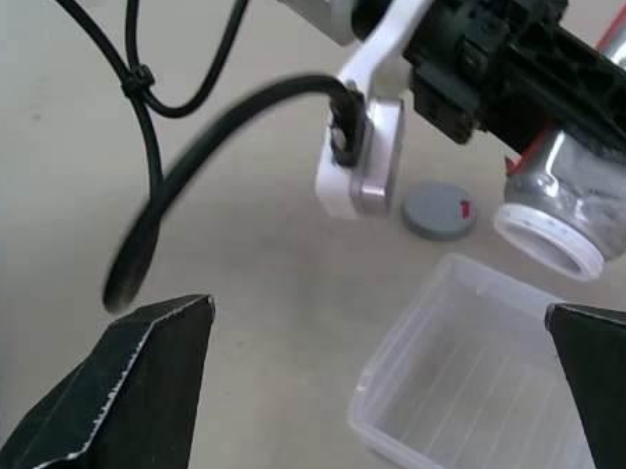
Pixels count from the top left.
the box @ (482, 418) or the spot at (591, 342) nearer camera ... the spot at (591, 342)
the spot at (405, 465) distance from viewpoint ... 25 centimeters
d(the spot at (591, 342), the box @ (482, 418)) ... 20 centimeters
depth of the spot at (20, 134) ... 44 centimeters
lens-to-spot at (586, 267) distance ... 20 centimeters
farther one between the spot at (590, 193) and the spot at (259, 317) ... the spot at (259, 317)
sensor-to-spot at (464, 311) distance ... 31 centimeters
